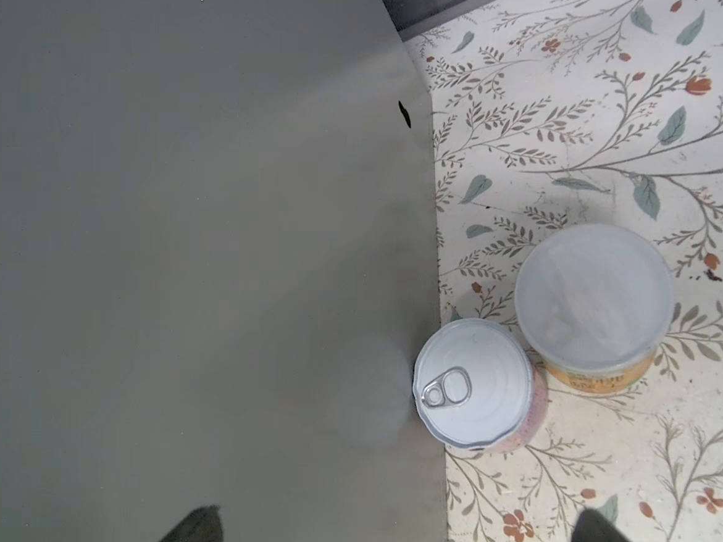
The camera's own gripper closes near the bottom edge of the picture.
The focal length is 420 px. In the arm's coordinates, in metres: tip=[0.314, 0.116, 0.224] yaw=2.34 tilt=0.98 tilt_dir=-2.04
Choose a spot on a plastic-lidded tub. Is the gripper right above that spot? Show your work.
Plastic-lidded tub: pixel (593, 293)
Spot straight below the gripper: (537, 510)
Gap right in the image ≈ 0.056 m
Gap up in the image ≈ 0.096 m
Image right, in the arm's axes = (cos(yaw), sin(yaw)) = (cos(2.34), sin(2.34)) = (-0.696, 0.718)
Image up, in the arm's axes = (-sin(yaw), cos(yaw)) = (-0.718, -0.696)
Move = gap right × image right + gap up × image up = 0.056 × (-0.696, 0.718) + 0.096 × (-0.718, -0.696) = (-0.108, -0.027) m
New position = tip + move = (0.314, 0.116) + (-0.108, -0.027) = (0.206, 0.089) m
Length of the move = √((-0.108)² + (-0.027)²) = 0.111 m
Lined up (within 0.02 m)? 0.111 ≥ 0.02, so no
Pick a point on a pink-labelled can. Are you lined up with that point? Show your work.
Pink-labelled can: pixel (471, 384)
Spot straight below the gripper: (537, 510)
Gap right in the image ≈ -0.019 m
Gap up in the image ≈ 0.066 m
Image right, in the arm's axes = (cos(yaw), sin(yaw)) = (cos(2.34), sin(2.34)) = (-0.696, 0.718)
Image up, in the arm's axes = (-sin(yaw), cos(yaw)) = (-0.718, -0.696)
Move = gap right × image right + gap up × image up = -0.019 × (-0.696, 0.718) + 0.066 × (-0.718, -0.696) = (-0.034, -0.060) m
New position = tip + move = (0.314, 0.116) + (-0.034, -0.060) = (0.280, 0.056) m
Length of the move = √((-0.034)² + (-0.060)²) = 0.069 m
Lined up (within 0.02 m)? 0.069 ≥ 0.02, so no
